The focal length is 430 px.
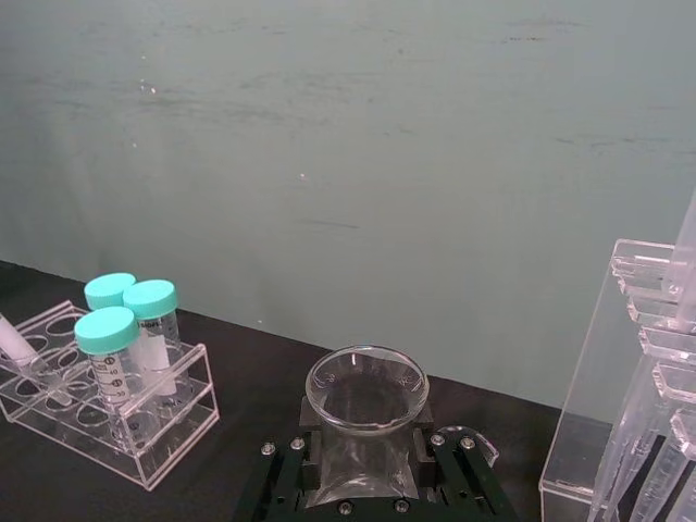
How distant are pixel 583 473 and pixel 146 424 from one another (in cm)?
29.5

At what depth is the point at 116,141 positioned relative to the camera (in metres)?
0.915

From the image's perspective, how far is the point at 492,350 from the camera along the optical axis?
0.787 meters

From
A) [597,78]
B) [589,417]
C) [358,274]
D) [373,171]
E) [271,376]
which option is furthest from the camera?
[358,274]

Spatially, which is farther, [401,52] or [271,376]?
[401,52]

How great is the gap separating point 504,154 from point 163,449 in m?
0.561

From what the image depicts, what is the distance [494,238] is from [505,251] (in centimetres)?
2.8

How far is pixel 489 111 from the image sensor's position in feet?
1.978

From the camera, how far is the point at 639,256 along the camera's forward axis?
20.7cm

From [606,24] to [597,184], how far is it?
19.7 cm

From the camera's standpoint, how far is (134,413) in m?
0.281

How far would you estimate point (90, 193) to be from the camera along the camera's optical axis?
40.45 inches

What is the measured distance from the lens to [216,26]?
0.713m

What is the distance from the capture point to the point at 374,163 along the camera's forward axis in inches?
27.92

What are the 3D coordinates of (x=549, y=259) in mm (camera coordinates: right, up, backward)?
(316, 5, -663)

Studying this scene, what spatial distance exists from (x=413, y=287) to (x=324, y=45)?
0.434m

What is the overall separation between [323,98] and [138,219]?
568 mm

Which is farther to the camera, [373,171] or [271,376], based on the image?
[373,171]

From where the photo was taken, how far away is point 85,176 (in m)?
1.007

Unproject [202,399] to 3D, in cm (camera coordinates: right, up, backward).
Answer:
(-12.1, -11.6, -36.1)

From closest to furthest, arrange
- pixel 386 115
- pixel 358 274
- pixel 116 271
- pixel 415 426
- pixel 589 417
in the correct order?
pixel 415 426
pixel 589 417
pixel 386 115
pixel 358 274
pixel 116 271

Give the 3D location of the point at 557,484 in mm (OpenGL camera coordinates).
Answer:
(144, -151, -288)

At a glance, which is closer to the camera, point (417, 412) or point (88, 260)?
point (417, 412)
